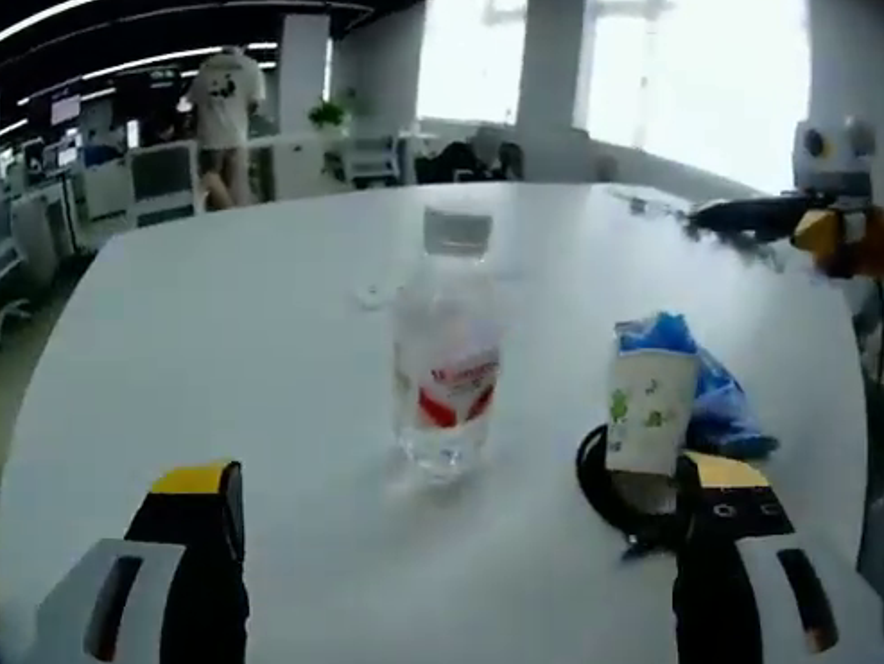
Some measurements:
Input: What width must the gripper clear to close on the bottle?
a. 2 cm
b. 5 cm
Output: b
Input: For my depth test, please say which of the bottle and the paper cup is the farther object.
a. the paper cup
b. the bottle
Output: a
